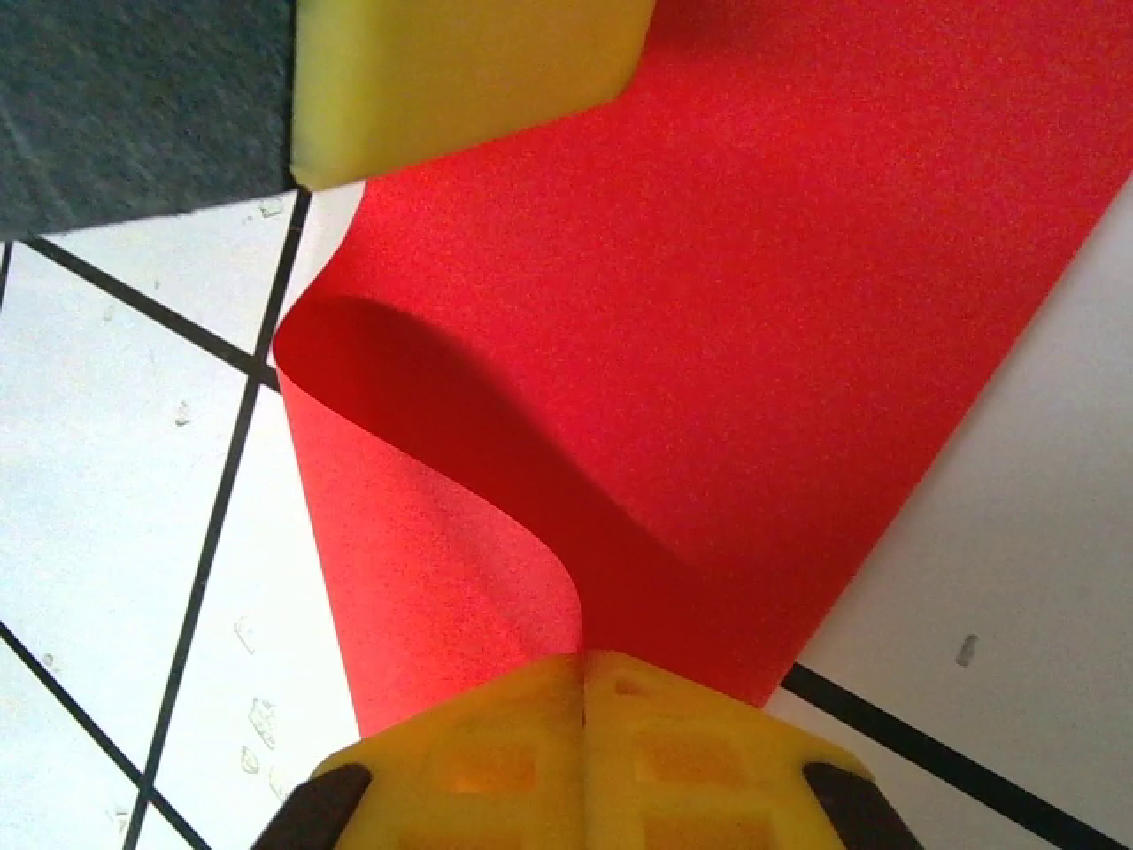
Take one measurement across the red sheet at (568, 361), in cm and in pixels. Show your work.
Actual span ~ 10.9 cm
Endpoints: (284, 385), (1024, 324)
Span in the image = sqrt((1024 - 284)**2 + (385 - 324)**2) = 743 px
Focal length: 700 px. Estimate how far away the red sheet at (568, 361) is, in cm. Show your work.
Distance from the camera = focal length * actual span / span in the image = 700 * 10.9 / 743 = 10.3 cm
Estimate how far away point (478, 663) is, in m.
0.108
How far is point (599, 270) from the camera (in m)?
0.100
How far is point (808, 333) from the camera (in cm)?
8.7
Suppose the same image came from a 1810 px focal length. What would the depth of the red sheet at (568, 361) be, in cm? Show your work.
Distance from the camera = focal length * actual span / span in the image = 1810 * 10.9 / 743 = 26.6 cm
